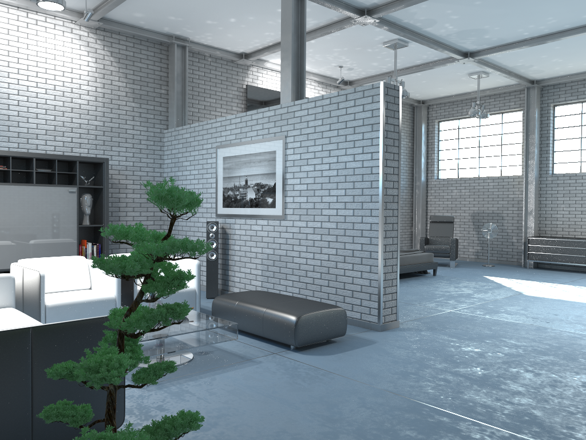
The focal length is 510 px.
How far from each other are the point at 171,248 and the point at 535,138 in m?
10.7

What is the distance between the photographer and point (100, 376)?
1583mm

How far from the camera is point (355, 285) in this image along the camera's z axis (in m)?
5.35

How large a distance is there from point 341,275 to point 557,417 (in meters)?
2.74

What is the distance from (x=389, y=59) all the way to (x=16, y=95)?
6.23 meters

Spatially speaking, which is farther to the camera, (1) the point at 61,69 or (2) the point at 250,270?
(1) the point at 61,69

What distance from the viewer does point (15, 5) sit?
6.70 meters

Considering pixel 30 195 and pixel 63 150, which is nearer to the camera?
pixel 30 195

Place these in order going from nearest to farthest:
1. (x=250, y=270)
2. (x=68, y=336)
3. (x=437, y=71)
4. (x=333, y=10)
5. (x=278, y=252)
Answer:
(x=68, y=336)
(x=278, y=252)
(x=250, y=270)
(x=333, y=10)
(x=437, y=71)

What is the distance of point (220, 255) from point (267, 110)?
2176mm

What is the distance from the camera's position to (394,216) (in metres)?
5.22

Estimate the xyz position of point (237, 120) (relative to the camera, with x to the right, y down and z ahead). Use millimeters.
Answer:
(-755, -1351, 6867)

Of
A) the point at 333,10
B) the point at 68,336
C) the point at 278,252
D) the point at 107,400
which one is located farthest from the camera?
the point at 333,10

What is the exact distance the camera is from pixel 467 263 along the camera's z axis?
11.7m

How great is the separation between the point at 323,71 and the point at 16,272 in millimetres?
7202

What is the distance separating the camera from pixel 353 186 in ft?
17.5

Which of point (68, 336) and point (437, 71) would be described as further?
point (437, 71)

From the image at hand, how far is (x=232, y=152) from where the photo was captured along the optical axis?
694 cm

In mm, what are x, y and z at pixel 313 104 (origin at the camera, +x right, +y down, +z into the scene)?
(231, -1314, 5782)

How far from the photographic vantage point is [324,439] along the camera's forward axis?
8.90 ft

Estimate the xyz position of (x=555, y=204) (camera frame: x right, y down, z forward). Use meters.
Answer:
(5.58, -0.33, 10.77)

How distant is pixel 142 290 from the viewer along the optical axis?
203cm

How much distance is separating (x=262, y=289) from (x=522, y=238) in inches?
288
